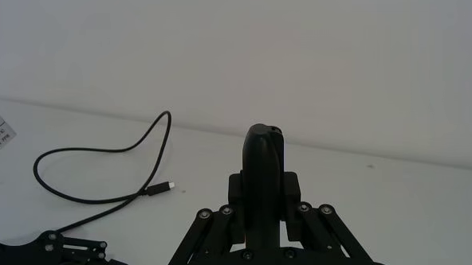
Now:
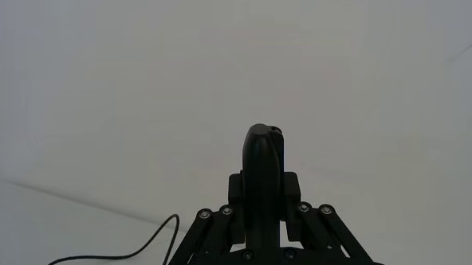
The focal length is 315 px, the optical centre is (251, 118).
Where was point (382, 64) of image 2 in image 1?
out of view
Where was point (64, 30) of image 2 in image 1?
out of view
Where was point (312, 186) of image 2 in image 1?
[304, 66]
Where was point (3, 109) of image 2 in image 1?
out of view
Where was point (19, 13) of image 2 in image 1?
out of view
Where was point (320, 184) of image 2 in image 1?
[312, 63]
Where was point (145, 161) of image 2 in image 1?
[128, 59]
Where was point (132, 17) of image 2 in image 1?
out of view
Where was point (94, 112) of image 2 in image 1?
[65, 10]
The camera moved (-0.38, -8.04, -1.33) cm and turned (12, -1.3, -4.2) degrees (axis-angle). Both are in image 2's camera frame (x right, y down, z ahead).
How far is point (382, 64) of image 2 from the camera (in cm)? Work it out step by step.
In image 1: out of view, so can't triangulate
Estimated depth: about 43.8 cm
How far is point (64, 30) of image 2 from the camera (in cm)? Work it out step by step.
In image 1: out of view, so can't triangulate
Estimated depth: about 55.4 cm
